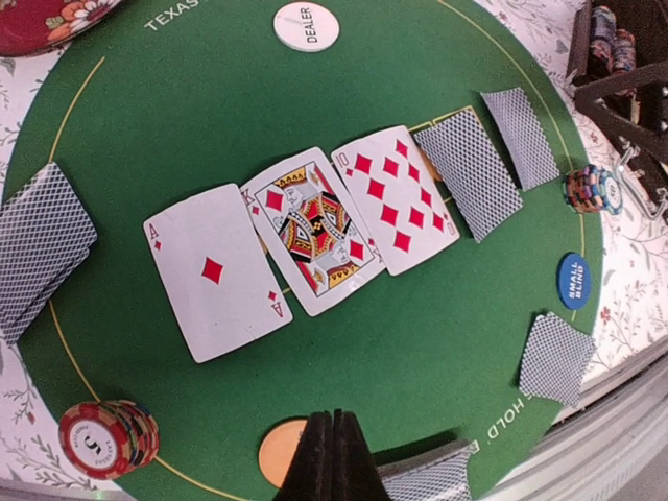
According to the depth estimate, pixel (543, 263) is 9.8 inches from the camera.
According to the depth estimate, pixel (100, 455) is 4.9 inches from the camera.
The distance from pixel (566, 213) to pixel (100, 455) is 14.4 inches.
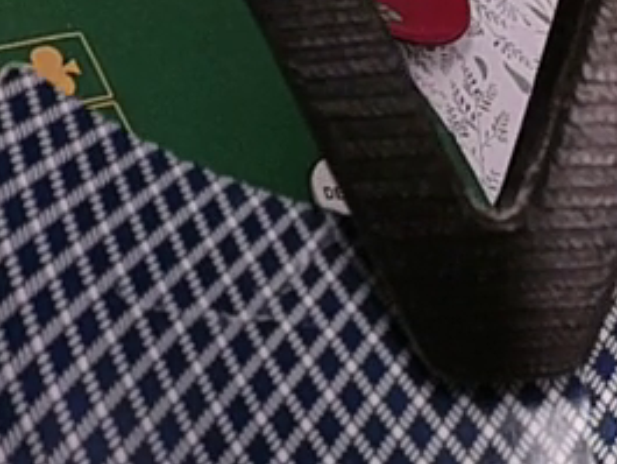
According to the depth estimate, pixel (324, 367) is 2.5 inches from the camera.
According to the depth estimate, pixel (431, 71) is 20.9 inches from the camera.
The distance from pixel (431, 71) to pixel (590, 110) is 19.0 inches.
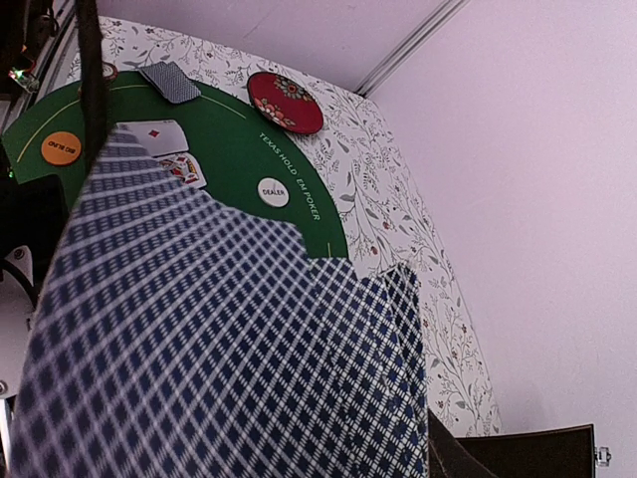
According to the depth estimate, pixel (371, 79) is 32.6 inches from the camera.
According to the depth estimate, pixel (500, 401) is 21.8 inches from the camera.
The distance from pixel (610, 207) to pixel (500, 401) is 16.6 inches.
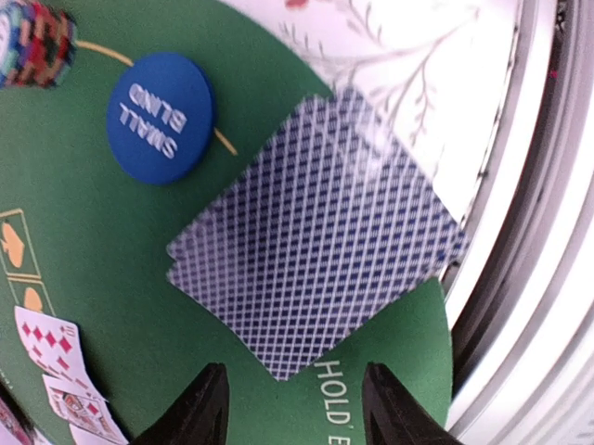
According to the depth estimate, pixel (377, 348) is 4.2 inches from the camera.
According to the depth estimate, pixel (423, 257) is 3.5 inches from the camera.
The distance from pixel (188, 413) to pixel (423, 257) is 3.0 inches.
